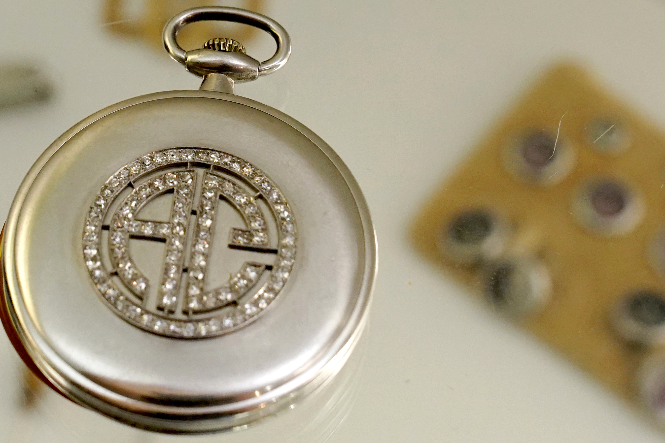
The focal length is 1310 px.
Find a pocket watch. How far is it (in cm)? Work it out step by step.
Pixel: (189, 251)
Edges: (90, 407), (288, 37)
Apparent size = √((288 - 90)² + (407 - 37)²) = 420 px
True size ≈ 5.2 cm
Distance from the camera = focal length · true size / apparent size = 1310 · 5.2 / 420 = 16.2 cm
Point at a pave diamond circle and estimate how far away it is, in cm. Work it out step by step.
Pixel: (190, 243)
Edges: (81, 243), (297, 243)
Apparent size = 297 - 81 = 216 px
True size ≈ 2.7 cm
Distance from the camera = focal length · true size / apparent size = 1310 · 2.7 / 216 = 16.4 cm
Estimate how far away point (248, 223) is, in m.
0.17
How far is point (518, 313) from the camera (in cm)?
18.4
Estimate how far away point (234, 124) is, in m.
0.17
